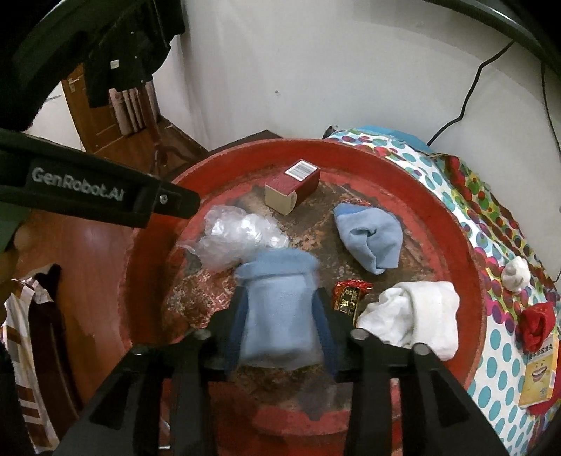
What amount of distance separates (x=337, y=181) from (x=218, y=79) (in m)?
0.831

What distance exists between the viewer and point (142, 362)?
0.180ft

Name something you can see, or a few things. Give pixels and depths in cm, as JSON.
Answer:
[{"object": "red tray", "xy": [452, 225], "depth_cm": 17.9}, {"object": "crumpled plastic bag", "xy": [238, 239], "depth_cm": 15.9}, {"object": "white cloth", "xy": [417, 319], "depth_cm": 11.4}, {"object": "red candy wrapper", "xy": [351, 296], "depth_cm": 15.0}]

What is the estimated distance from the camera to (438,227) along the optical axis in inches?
7.82

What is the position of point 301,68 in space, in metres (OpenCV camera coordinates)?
(0.054, -0.433, 0.422)

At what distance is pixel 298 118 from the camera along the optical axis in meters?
0.539

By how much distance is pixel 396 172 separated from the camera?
23.1 cm

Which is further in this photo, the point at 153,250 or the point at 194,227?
the point at 194,227

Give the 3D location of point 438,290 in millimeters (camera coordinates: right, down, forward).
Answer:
(119, 39, 126)

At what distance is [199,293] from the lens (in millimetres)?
168

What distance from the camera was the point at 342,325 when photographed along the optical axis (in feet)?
0.273

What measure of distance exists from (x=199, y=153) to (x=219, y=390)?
1.469 meters

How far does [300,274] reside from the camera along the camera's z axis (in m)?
0.138

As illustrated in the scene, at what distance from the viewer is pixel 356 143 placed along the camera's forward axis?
0.955 ft

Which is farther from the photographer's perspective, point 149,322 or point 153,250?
point 153,250

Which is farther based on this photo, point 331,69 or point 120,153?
point 120,153

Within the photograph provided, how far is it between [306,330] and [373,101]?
443 millimetres

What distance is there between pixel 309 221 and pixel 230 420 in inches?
7.62
